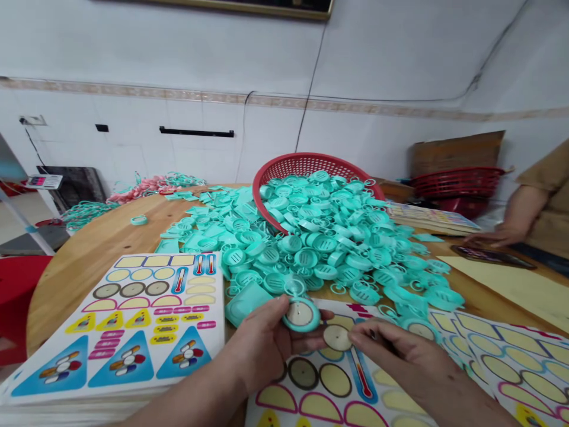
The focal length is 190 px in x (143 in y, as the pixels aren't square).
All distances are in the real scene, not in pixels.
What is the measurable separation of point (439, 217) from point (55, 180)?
2.415 metres

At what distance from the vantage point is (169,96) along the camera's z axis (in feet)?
3.741

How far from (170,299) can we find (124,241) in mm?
288

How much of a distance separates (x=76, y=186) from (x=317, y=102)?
6.928 feet

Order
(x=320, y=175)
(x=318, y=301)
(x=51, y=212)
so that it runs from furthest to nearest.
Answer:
(x=51, y=212)
(x=320, y=175)
(x=318, y=301)

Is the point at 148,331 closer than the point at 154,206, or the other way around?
the point at 148,331

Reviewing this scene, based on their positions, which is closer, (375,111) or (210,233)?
(210,233)

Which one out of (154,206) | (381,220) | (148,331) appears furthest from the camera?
(154,206)

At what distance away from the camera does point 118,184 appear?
123.1cm

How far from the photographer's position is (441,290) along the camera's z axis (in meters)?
0.437

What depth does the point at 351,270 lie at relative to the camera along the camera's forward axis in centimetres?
42.1

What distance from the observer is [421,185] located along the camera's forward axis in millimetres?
1765

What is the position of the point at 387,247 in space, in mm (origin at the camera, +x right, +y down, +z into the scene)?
(230, 105, 486)

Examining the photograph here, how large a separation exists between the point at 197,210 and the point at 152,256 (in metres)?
0.328

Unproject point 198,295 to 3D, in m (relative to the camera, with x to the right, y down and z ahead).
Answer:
(-0.142, 0.181, 0.281)

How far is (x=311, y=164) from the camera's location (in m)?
0.661

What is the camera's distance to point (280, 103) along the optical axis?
136.6 cm

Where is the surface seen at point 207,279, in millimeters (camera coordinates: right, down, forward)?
(-142, 161, 317)

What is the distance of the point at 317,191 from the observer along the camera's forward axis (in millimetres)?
532

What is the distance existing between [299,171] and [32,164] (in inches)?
78.61

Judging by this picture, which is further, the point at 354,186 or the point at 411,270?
the point at 354,186

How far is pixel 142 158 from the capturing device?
127.8cm

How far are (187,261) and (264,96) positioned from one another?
1.538 meters
